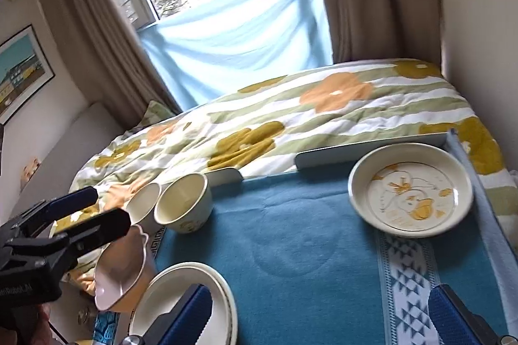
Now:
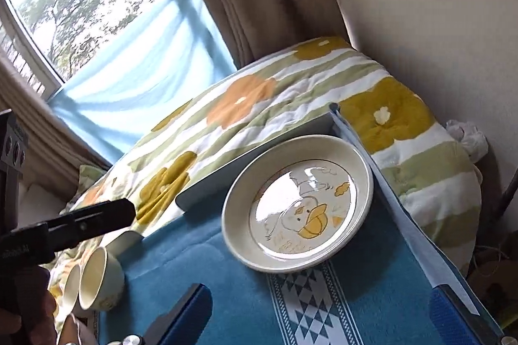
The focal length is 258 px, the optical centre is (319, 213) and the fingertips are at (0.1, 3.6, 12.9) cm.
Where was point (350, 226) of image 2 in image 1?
[449, 220]
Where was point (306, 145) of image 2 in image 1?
[423, 151]
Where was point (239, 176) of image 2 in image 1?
[364, 157]
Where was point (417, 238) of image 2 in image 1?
[498, 242]
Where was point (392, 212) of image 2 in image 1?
[480, 220]
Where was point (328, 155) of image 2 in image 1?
[438, 164]
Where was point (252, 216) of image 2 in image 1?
[370, 191]
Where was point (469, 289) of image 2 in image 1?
out of view
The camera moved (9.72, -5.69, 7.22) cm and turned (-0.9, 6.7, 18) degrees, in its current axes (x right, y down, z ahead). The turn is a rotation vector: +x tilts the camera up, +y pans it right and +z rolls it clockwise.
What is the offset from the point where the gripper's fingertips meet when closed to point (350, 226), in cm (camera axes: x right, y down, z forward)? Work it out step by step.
Match in image 1: (449, 220)
Lens distortion: too large to triangulate
Estimated depth ≈ 24.2 cm
Right of the camera = (x - centre x) × depth / focal length = (350 - 319) × 24.2 / 258 = 2.9 cm
Down from the camera = (y - centre y) × depth / focal length = (226 - 213) × 24.2 / 258 = 1.2 cm
From the fingertips = (right, down, depth) - fingertips = (2.9, 1.2, 24.2) - (0.1, 3.6, 12.9) = (2.8, -2.4, 11.3) cm
Is that point where the fingertips would close? no
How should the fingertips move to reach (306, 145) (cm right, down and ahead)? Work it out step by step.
Match in image 1: (423, 151)
Lens distortion: too large to triangulate
Estimated depth ≈ 31.4 cm
Right of the camera ≈ -1.5 cm
Down from the camera ≈ -8.6 cm
From the fingertips = (right, down, depth) - fingertips = (-1.5, -8.6, 31.4) - (0.1, 3.6, 12.9) = (-1.6, -12.2, 18.5) cm
Is that point where the fingertips would close? no
